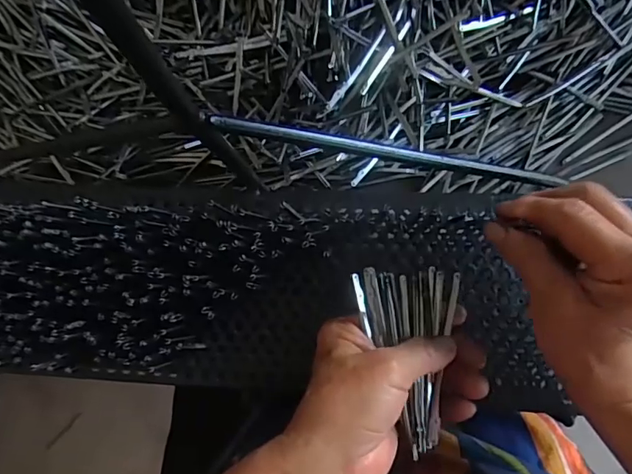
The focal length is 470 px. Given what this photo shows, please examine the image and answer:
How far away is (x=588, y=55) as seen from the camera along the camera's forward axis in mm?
395

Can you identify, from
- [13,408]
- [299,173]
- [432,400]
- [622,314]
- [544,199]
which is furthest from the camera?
[13,408]

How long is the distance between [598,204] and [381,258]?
12.8cm

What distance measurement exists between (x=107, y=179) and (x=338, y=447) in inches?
11.93

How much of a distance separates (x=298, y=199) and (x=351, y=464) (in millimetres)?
219

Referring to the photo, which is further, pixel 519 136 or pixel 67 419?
pixel 67 419

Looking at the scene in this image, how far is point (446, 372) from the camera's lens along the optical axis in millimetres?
291

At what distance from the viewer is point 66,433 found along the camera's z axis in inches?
39.07

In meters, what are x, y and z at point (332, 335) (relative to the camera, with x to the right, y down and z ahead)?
(0.009, 0.060, 0.283)

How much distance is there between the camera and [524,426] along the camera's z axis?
39.5 centimetres

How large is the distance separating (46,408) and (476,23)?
3.538 feet

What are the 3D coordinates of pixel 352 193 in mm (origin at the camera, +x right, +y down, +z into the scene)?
(30, -37, 412)

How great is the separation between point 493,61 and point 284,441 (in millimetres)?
341

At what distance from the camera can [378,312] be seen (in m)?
0.288

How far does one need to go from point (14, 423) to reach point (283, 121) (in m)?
0.999

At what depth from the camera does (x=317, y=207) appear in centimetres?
40.5

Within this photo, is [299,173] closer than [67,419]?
Yes

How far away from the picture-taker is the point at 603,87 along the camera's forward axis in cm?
39.8

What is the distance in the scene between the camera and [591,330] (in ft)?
0.773

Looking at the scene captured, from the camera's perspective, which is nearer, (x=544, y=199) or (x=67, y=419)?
(x=544, y=199)

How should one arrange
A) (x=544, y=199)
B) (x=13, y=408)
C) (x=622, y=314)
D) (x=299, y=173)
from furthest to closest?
(x=13, y=408) > (x=299, y=173) > (x=544, y=199) > (x=622, y=314)

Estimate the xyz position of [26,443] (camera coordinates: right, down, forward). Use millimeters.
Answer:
(-627, 446, 976)

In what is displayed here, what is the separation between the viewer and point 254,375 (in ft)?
1.106
